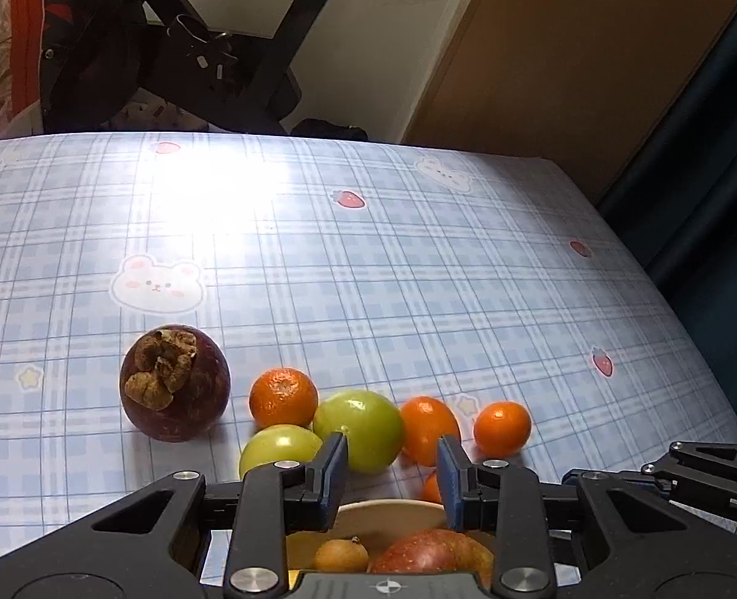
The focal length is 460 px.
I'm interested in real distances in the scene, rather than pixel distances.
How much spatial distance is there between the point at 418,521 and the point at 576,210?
0.46 m

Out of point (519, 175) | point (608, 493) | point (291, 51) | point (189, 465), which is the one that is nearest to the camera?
point (608, 493)

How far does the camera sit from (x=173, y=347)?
0.20 m

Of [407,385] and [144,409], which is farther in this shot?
[407,385]

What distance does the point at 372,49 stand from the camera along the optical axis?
3.634ft

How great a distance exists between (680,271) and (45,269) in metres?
0.73

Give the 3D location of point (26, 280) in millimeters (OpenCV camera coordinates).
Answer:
(-236, -18, 252)

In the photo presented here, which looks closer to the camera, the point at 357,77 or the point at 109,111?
the point at 109,111

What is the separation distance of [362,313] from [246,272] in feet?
0.29

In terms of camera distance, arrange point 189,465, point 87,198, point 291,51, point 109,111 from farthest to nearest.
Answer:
point 109,111 > point 291,51 > point 87,198 > point 189,465

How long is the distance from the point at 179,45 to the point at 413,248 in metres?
0.62

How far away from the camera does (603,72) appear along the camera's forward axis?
0.50 m

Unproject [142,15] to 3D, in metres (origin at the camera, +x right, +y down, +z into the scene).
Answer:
(-0.511, -0.644, 0.795)

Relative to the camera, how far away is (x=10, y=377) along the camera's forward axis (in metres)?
0.21

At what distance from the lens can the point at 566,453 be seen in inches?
11.67

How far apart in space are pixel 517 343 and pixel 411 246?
0.392 feet

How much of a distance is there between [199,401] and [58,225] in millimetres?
207

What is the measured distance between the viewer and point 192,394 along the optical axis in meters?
0.20

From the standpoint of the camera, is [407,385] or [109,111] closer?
[407,385]

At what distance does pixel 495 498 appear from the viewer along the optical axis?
93mm

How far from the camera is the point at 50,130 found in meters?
0.94

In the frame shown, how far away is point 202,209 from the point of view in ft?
1.12

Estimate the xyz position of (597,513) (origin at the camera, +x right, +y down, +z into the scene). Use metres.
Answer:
(0.041, 0.038, 0.069)
